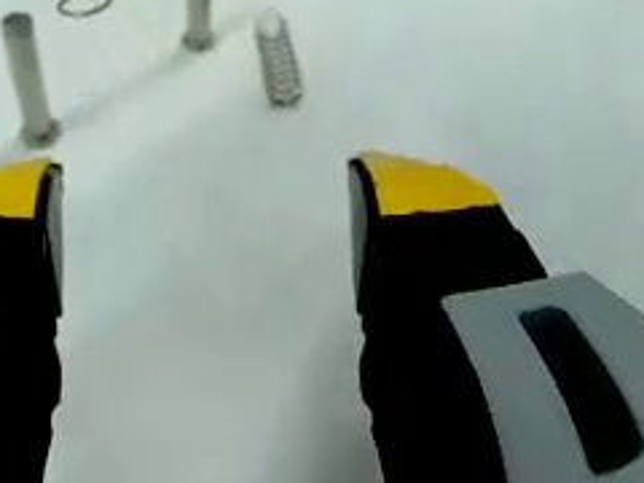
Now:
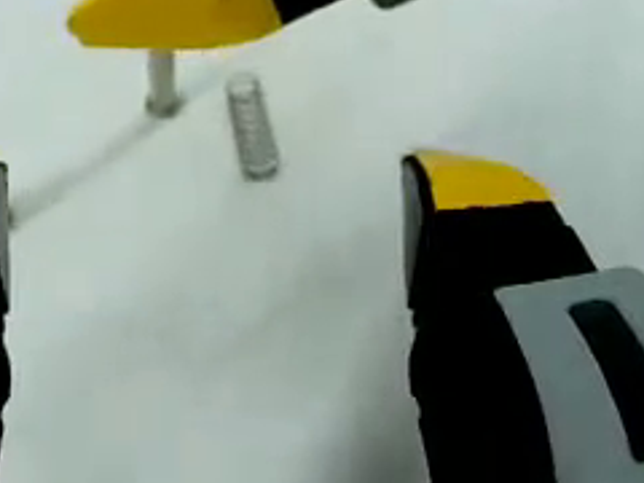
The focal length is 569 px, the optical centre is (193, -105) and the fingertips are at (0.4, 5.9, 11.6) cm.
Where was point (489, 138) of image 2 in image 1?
[495, 82]
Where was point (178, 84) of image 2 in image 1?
[212, 23]
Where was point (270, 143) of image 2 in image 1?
[294, 74]
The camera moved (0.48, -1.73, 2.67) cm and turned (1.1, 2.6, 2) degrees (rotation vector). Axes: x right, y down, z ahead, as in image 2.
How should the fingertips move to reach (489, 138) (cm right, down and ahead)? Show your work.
Match in image 1: (495, 82)
Lens distortion: too large to triangulate
Estimated depth: about 21.1 cm
Right of the camera: about 13.1 cm
Down from the camera: about 10.7 cm
Offset = (right, down, depth) - fingertips = (13.1, 10.7, 21.1) - (0.4, 5.9, 11.6) = (12.7, 4.8, 9.5) cm
Between the fingers? no
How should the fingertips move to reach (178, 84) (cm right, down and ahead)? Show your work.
Match in image 1: (212, 23)
Lens distortion: too large to triangulate
Estimated depth: about 25.7 cm
Right of the camera: about -0.7 cm
Down from the camera: about 8.9 cm
Offset = (right, down, depth) - fingertips = (-0.7, 8.9, 25.7) - (0.4, 5.9, 11.6) = (-1.1, 3.0, 14.1) cm
Between the fingers? no
